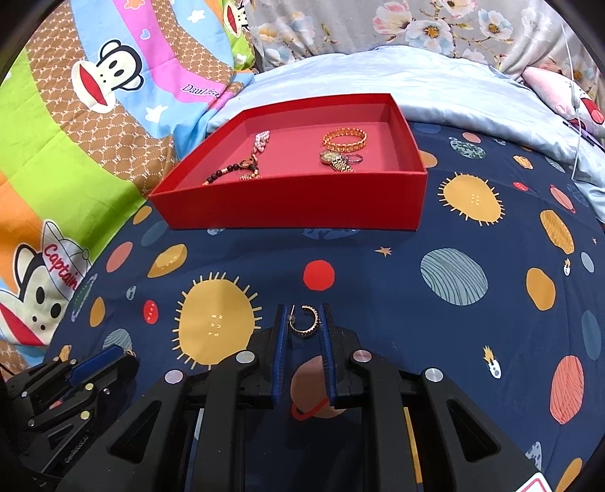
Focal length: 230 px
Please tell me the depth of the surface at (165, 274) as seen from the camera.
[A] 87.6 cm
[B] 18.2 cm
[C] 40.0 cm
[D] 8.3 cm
[B]
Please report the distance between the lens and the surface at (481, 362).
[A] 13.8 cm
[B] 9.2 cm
[B]
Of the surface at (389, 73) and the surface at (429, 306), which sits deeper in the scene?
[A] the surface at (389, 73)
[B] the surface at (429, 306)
[A]
